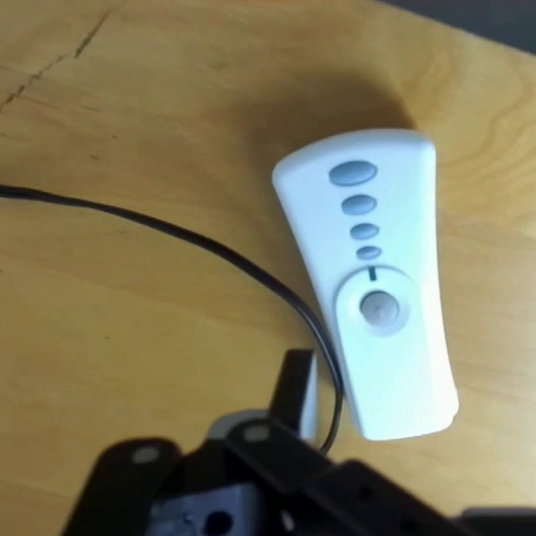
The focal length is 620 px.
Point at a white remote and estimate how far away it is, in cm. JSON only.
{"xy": [353, 183], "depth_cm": 22.2}
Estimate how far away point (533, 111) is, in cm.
24.2
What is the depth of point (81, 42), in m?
0.24
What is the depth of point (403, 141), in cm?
22.0
